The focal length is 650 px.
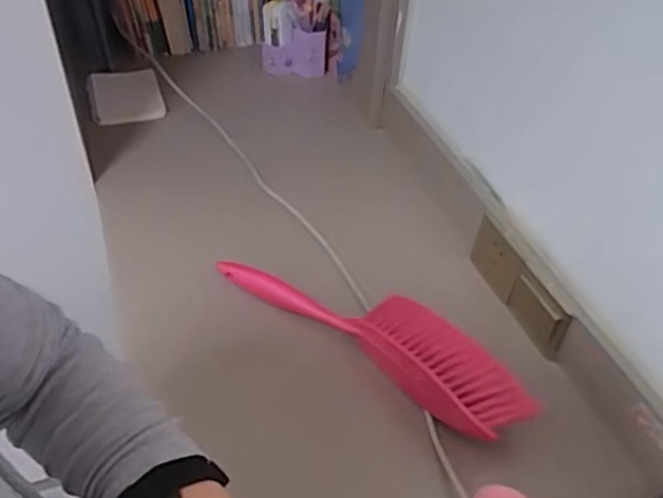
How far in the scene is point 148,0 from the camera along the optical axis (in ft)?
3.594

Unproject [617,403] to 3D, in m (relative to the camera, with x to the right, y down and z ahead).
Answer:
(0.284, 0.154, 0.645)

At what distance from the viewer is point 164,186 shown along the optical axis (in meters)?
0.950

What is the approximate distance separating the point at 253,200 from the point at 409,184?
10.32 inches

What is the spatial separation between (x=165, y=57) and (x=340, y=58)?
1.062ft

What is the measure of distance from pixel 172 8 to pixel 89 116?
0.810 ft

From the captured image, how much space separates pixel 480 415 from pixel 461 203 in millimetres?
331

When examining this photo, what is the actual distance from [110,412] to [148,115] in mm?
766

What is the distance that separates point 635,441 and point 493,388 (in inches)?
5.69

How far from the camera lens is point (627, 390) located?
2.055ft

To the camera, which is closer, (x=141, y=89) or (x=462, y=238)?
(x=462, y=238)

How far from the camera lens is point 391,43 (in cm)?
97.2

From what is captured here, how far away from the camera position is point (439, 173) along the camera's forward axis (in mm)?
929

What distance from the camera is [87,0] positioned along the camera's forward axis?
105.4cm

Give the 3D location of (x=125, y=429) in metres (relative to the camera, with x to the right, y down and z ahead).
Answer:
(-0.118, 0.104, 0.372)

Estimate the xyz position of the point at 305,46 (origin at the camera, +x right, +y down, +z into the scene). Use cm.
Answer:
(-4.4, -34.6, 111.1)

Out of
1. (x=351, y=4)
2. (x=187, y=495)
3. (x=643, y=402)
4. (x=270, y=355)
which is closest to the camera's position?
(x=187, y=495)

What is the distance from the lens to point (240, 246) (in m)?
0.839

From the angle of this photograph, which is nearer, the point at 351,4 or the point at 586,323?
the point at 586,323

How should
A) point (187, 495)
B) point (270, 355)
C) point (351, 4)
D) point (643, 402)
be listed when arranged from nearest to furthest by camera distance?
point (187, 495) → point (643, 402) → point (270, 355) → point (351, 4)

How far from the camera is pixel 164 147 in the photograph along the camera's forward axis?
1001mm

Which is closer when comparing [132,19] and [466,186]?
[466,186]

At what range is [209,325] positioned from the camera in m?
0.818
